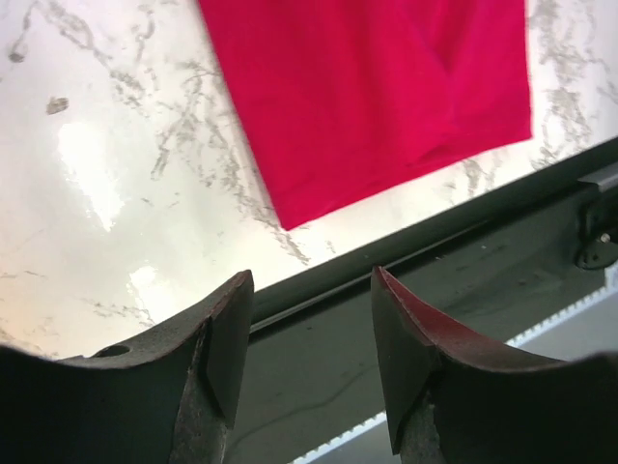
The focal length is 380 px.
Which is closer to where the photo was taken from, point (199, 239) or point (94, 67)?
(A) point (94, 67) (B) point (199, 239)
=> (A) point (94, 67)
Which is closer to where the photo was taken from, point (327, 168) or point (95, 106)?
(A) point (95, 106) (B) point (327, 168)
=> (A) point (95, 106)
Which is closer to where the photo was taken from, point (413, 223) or point (300, 72)?
(A) point (300, 72) (B) point (413, 223)
=> (A) point (300, 72)
What's the distance to point (160, 319) from the camera position?
(A) 23.4 centimeters (B) 11.5 centimeters (C) 47.6 centimeters
=> (A) 23.4 centimeters
Quick check: how far is point (300, 72) from point (160, 319)?
(A) 17.1 centimeters (B) 26.4 centimeters (C) 40.5 centimeters
=> (A) 17.1 centimeters
Distance of point (95, 106) relative to point (94, 67)? Answer in centimeters.
=> 1.9 centimeters
